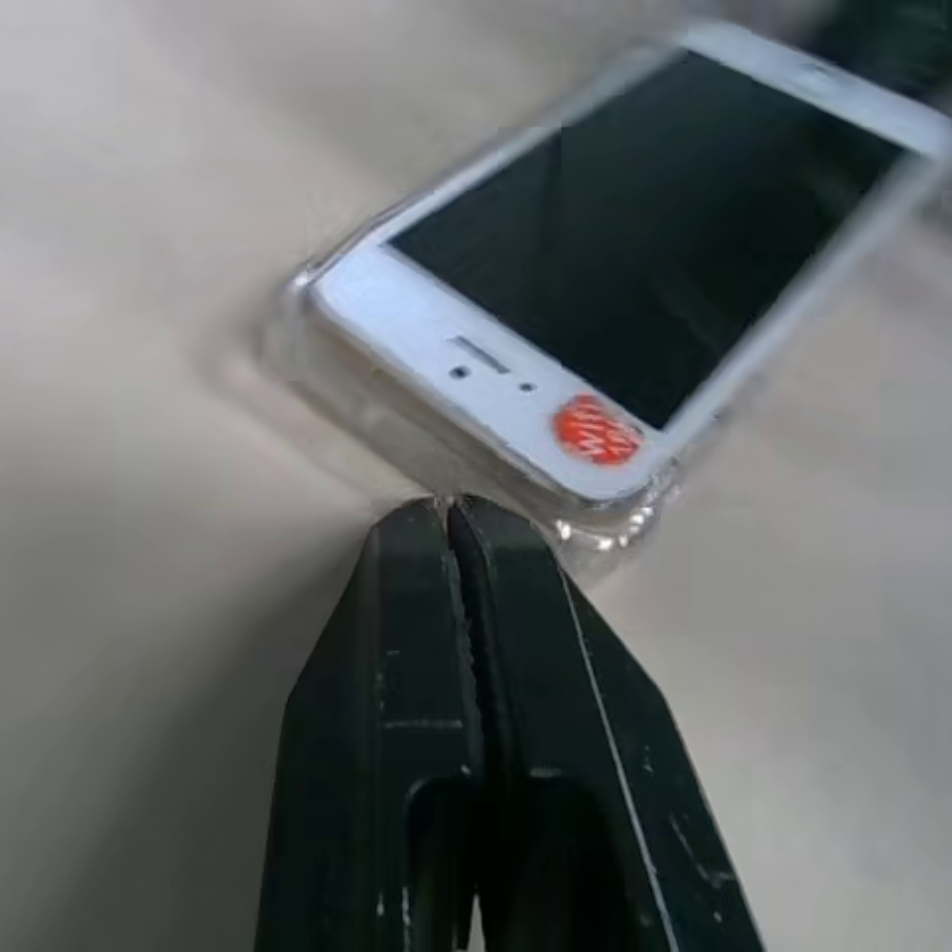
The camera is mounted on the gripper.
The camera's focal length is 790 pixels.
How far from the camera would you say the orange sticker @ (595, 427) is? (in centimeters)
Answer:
10.9 cm, roughly.
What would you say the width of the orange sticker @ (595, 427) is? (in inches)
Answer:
I'd put it at 0.5 in.
